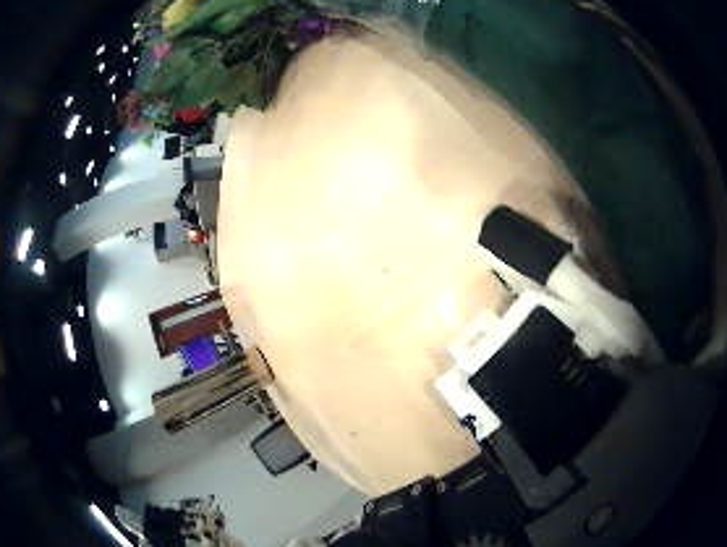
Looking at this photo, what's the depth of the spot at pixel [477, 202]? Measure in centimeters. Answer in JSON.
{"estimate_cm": 6.5}
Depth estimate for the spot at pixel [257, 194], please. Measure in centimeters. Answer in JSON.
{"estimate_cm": 20.2}
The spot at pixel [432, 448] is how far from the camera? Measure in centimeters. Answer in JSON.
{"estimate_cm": 11.0}
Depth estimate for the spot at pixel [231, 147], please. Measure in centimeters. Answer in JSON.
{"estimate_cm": 25.8}
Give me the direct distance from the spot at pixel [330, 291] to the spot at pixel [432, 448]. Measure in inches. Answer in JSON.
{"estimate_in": 5.6}
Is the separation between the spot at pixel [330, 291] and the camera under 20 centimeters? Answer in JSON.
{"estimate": true}
